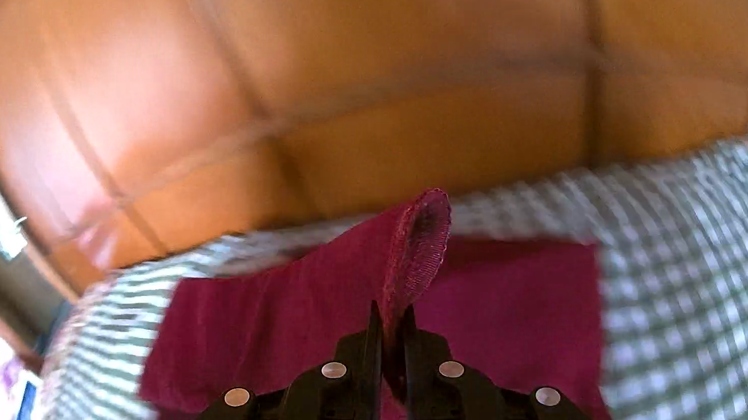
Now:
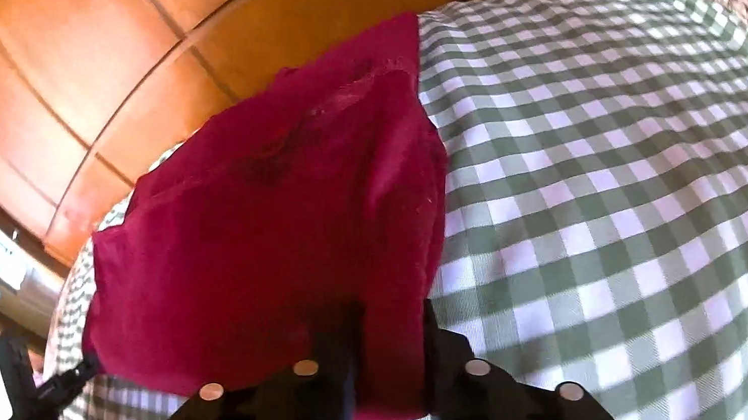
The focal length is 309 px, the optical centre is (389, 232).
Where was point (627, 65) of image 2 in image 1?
[736, 325]
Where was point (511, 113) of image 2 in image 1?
[657, 396]
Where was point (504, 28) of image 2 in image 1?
[655, 257]
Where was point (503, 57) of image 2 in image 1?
[656, 311]
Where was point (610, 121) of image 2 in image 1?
[713, 402]
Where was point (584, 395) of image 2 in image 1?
on the gripper
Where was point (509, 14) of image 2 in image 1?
[657, 233]
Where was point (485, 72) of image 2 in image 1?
[642, 333]
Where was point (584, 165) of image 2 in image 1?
out of view
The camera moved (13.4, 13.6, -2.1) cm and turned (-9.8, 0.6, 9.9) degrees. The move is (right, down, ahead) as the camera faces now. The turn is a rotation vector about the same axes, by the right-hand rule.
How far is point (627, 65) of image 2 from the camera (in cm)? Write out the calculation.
In image 1: (736, 325)
Lens distortion: too large to triangulate
Estimated depth ≈ 16.0 cm
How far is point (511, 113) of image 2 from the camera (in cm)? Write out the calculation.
In image 1: (657, 396)
Lens distortion: too large to triangulate
Estimated depth ≈ 17.6 cm
